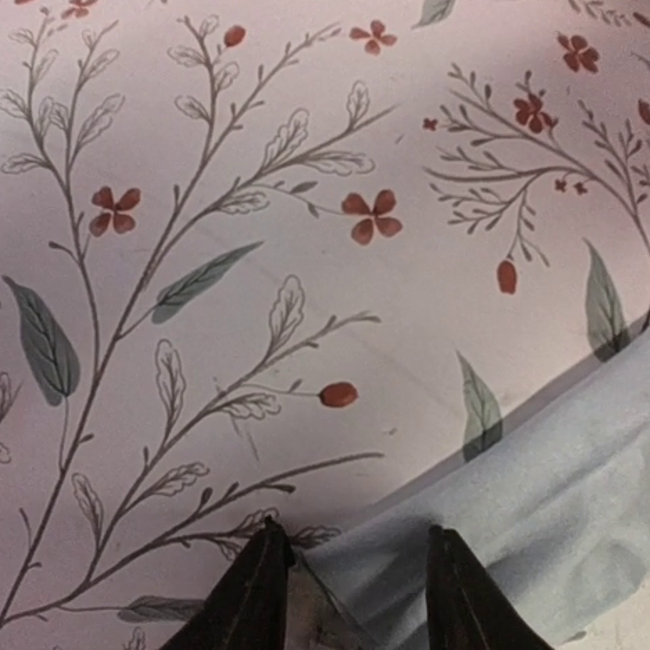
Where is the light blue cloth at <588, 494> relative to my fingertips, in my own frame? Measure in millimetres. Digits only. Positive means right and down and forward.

(+59, +0, +12)

